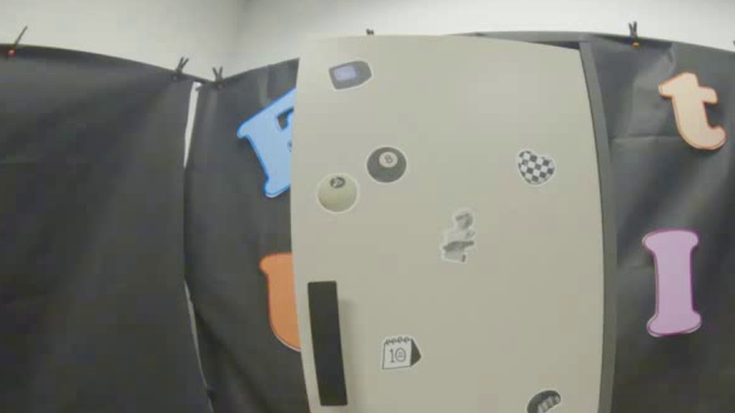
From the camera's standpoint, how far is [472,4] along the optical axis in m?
1.262

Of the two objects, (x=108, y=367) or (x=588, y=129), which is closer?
(x=588, y=129)

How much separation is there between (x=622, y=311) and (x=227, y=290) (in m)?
1.126

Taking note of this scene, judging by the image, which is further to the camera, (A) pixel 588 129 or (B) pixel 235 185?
(B) pixel 235 185

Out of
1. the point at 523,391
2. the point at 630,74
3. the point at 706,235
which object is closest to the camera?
the point at 523,391

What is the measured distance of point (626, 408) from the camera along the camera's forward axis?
81.3cm

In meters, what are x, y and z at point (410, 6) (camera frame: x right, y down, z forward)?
(0.107, -0.854, 1.346)

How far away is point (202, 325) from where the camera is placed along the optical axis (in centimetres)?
119.1

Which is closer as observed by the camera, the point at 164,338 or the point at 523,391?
the point at 523,391

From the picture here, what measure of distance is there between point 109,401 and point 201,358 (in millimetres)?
361

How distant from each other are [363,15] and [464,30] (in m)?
0.403

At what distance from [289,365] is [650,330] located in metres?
1.010

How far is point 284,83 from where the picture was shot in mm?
1356

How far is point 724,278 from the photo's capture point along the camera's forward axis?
789 millimetres

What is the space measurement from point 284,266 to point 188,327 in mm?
391

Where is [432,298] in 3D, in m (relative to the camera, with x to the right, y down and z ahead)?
(0.067, 0.110, 0.417)

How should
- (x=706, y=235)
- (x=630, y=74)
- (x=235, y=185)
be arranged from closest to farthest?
(x=706, y=235) → (x=630, y=74) → (x=235, y=185)

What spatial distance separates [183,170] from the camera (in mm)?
1310

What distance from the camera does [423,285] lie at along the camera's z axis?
42.0cm

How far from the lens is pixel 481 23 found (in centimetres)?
122.7

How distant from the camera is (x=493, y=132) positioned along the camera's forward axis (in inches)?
18.05

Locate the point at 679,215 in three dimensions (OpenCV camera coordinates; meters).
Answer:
(0.811, -0.022, 0.870)

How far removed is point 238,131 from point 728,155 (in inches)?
59.98
